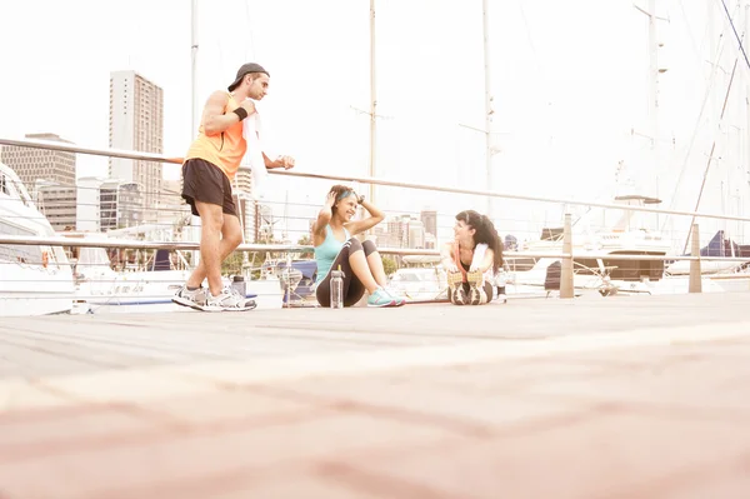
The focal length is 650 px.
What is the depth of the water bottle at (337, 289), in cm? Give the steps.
Edge pixels: (338, 265), (337, 308)
Real size ≈ 25.4 cm
Apparent size = √((338 − 337)² + (308 − 265)²) = 43 px
Depth = focal length × real size ÷ apparent size = 650 × 25.4 ÷ 43 = 384.0 cm
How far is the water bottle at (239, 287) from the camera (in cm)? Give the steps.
Edge pixels: (241, 275), (241, 296)
Real size ≈ 12.5 cm
Apparent size = 296 − 275 = 21 px
Depth = focal length × real size ÷ apparent size = 650 × 12.5 ÷ 21 = 386.9 cm
